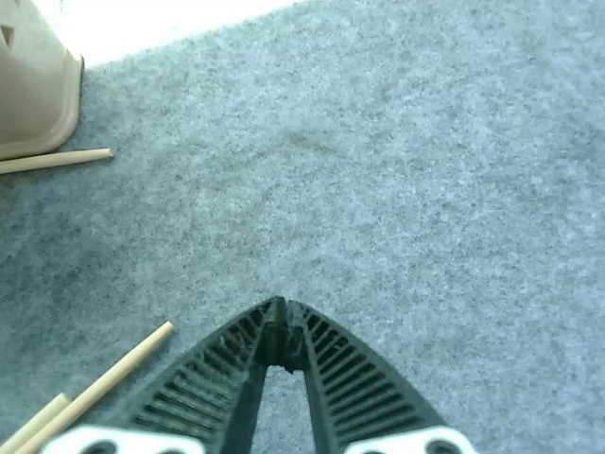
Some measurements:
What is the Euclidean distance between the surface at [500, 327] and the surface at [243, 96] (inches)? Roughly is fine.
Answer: 6in
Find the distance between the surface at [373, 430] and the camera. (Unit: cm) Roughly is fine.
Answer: 8cm
